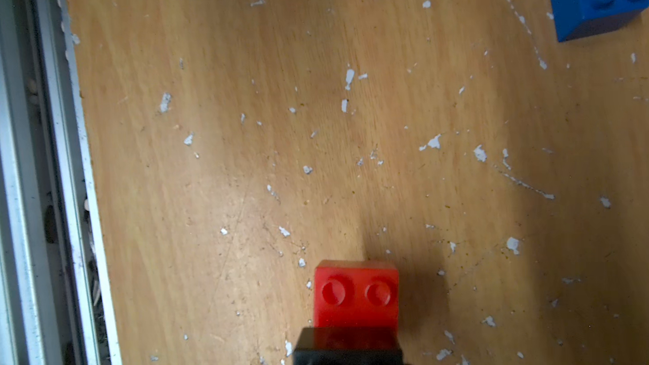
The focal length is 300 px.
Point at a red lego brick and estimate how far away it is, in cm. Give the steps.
Location: (354, 287)
Edges: (314, 292), (398, 297)
Span in the image = √((398 − 314)² + (297 − 292)²) = 84 px
Real span ≈ 2.8 cm
Depth = focal length × real span / span in the image = 300 × 2.8 / 84 = 10.0 cm
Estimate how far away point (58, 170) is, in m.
0.202
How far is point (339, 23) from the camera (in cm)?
17.0
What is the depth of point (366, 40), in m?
0.169
